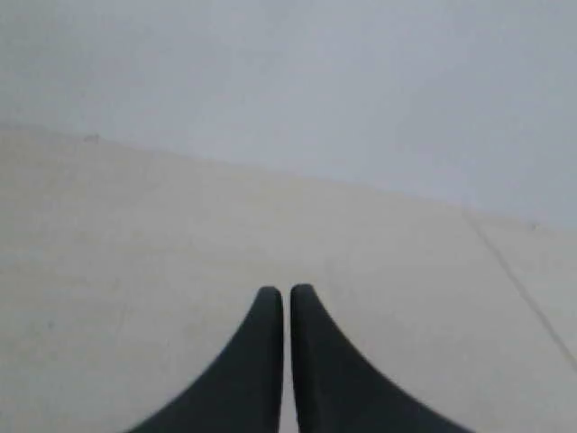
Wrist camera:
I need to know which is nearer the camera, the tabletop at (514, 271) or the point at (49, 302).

point at (49, 302)

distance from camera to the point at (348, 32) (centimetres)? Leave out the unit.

60.9

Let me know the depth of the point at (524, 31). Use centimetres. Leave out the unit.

60.7

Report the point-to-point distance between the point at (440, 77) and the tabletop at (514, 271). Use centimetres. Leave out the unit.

28.8

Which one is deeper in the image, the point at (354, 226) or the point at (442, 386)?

point at (354, 226)

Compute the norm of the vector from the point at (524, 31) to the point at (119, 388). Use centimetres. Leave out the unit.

63.8

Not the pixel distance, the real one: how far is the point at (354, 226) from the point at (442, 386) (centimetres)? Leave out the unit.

26.8

